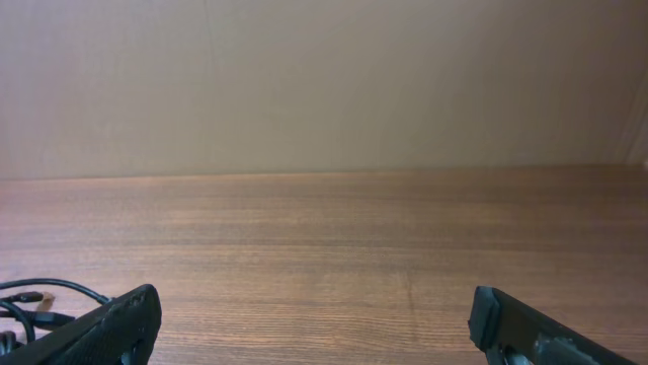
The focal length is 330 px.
camera to the spot at pixel x=227, y=300 distance pls
(in centimeters) Round it. Answer in a sentence. -> I'd estimate 35 centimeters.
Estimate depth: the spot at pixel x=234, y=262. (in centimeters) Round it. Answer in a sentence. -> I'd estimate 40 centimeters.
At what distance from the camera does the spot at pixel x=381, y=216 appear? (in centimeters) Round it. Answer in a sentence. -> I'd say 48 centimeters.
Along the viewing direction, how far away is the spot at pixel x=547, y=310? (in centimeters) Round it. Answer in a sentence. -> It's roughly 31 centimeters from the lens.
Estimate the real-world distance between the spot at pixel x=234, y=262 and the spot at pixel x=381, y=216. (in centimeters) Round it. Answer in a sentence. -> I get 21 centimeters.
What's the range from the camera to the spot at pixel x=266, y=195? (in centimeters) Round it. Answer in a sentence. -> The depth is 56 centimeters.
